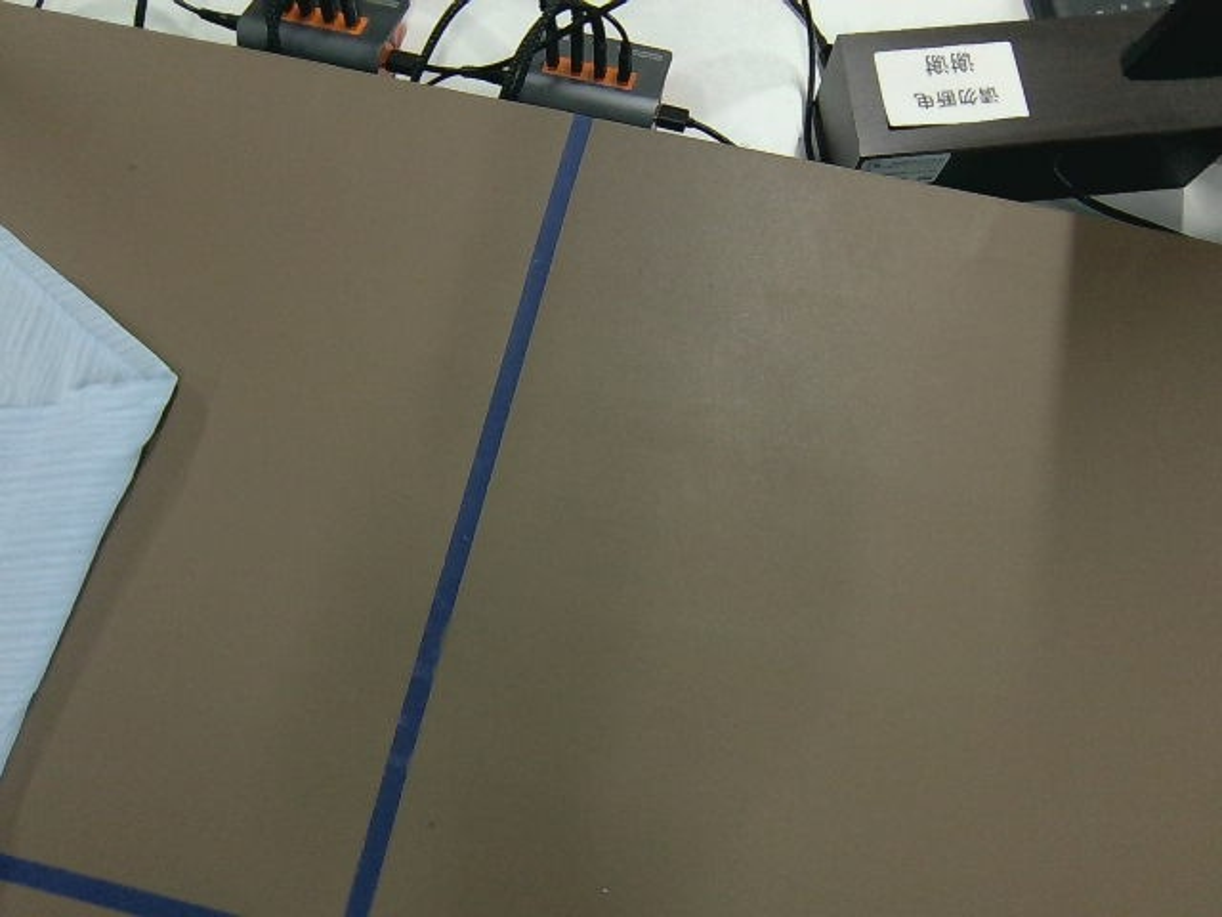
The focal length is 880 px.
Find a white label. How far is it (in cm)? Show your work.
Location: (957, 85)
Edge pixels: (881, 90), (1020, 79)
Size in pixels = √((1020 - 881)² + (90 - 79)²) = 139 px
Real size ≈ 8.0 cm
Depth = focal length × real size / size in pixels = 880 × 8.0 / 139 = 50.6 cm
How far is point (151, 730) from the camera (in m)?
0.380
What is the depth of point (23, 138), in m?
0.450
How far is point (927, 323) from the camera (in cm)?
42.7
